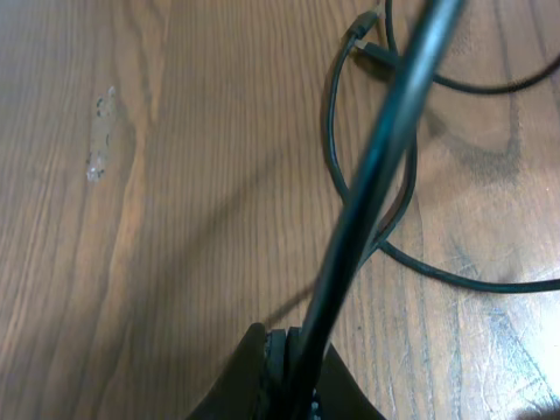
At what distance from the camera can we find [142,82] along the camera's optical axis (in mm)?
293

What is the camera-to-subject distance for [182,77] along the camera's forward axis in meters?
0.284

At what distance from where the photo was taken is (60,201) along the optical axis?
26.9 cm

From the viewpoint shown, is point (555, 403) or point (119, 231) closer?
point (555, 403)

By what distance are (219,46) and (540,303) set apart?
263mm

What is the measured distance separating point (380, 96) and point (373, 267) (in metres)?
0.110

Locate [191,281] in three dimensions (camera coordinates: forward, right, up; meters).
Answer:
(0.221, -0.051, -0.042)

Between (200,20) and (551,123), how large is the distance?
257 mm

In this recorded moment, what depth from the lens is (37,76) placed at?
32.8 cm

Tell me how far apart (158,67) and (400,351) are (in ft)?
0.859

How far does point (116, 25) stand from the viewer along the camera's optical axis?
1.076ft

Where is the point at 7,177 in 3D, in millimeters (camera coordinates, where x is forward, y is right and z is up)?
(290, -208, 25)

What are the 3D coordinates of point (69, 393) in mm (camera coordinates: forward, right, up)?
(214, -119, -104)

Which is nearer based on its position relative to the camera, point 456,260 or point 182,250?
point 456,260

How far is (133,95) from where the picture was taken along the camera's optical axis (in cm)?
29.0

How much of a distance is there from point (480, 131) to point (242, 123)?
0.146m

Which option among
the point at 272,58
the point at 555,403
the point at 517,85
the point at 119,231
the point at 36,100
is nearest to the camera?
the point at 555,403

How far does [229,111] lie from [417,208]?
14.0cm

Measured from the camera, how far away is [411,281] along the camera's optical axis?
19.1 cm

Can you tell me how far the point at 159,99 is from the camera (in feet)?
0.925

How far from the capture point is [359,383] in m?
0.180

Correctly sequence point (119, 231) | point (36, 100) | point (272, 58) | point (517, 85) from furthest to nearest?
point (36, 100) → point (272, 58) → point (119, 231) → point (517, 85)

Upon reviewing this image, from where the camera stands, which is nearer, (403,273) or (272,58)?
(403,273)

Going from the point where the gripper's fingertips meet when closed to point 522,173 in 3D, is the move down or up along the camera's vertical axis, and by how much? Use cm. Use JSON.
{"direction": "up", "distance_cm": 5.3}

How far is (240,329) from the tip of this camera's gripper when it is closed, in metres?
0.115

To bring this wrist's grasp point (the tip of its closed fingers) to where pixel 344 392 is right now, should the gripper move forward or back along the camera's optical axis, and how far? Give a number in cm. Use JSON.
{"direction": "back", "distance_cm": 3.5}

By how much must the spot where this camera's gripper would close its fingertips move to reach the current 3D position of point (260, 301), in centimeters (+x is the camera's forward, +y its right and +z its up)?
(11.2, -1.1, -1.6)
